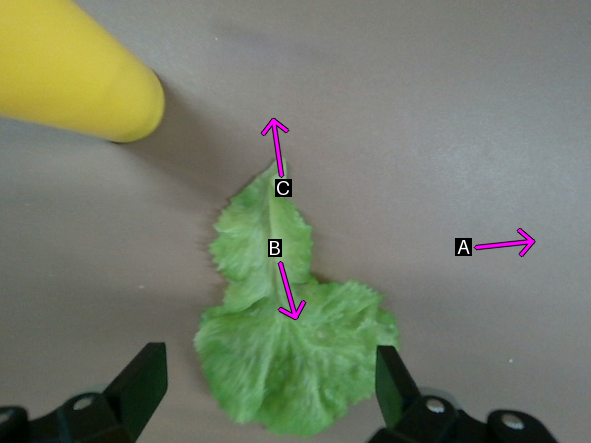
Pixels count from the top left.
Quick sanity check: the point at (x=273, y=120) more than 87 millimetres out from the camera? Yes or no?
yes
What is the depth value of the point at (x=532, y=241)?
About 231 millimetres from the camera.
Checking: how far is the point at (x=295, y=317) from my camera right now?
I'd say 209 millimetres.
